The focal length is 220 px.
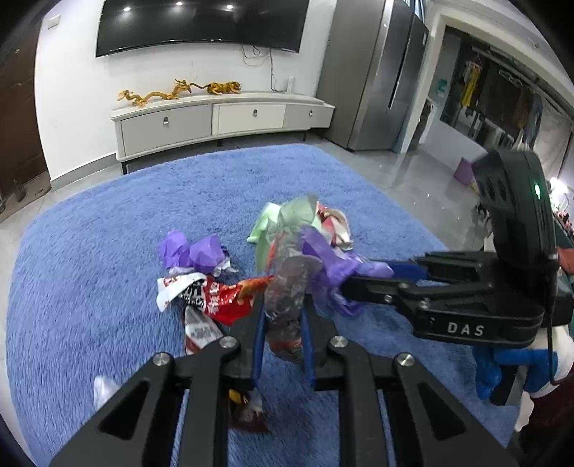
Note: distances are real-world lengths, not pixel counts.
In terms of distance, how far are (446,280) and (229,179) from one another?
0.945 feet

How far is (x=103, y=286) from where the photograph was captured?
0.151 metres

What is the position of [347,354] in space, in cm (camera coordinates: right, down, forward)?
(2.3, 4.0, 6.9)

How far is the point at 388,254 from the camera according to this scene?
0.794 ft

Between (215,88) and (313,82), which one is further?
(313,82)

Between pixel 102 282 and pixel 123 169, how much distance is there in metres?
1.285

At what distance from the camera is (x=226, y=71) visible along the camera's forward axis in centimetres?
123.0

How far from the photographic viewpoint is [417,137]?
105.08 inches

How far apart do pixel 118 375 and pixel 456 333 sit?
0.216 metres

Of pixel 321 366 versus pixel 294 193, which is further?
pixel 294 193

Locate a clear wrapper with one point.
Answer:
[287, 287]

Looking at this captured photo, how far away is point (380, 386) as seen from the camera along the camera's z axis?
64 millimetres

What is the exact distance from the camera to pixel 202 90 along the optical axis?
1.179m

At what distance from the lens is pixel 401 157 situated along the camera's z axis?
2260 millimetres

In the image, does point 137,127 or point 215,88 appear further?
point 215,88

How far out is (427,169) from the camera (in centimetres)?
226.6

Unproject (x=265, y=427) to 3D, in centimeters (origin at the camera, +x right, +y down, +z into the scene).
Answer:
(-1.2, 12.0, 10.5)

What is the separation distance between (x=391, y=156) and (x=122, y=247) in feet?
8.616
